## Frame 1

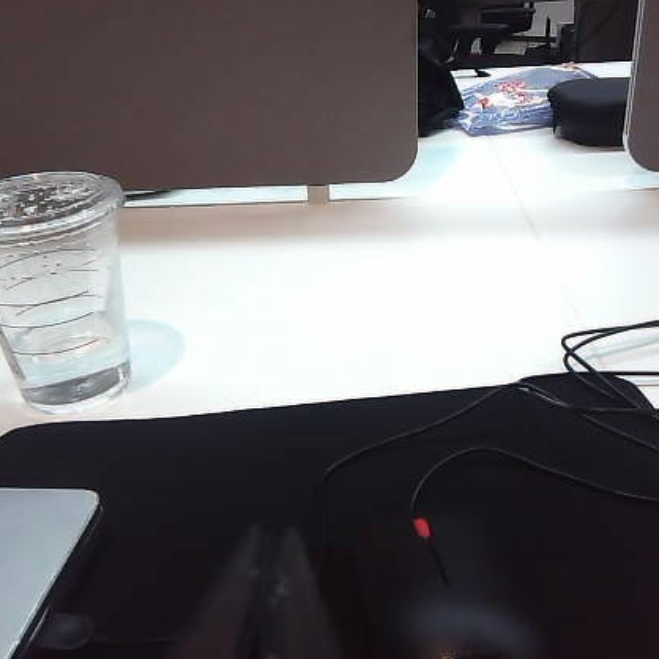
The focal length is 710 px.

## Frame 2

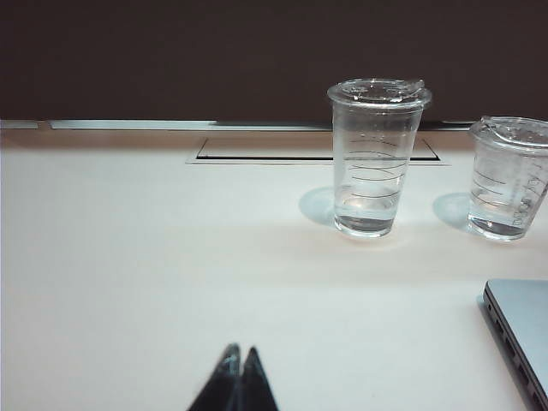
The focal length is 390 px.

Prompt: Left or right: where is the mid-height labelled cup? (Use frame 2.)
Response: right

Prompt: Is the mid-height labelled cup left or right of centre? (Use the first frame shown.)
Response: left

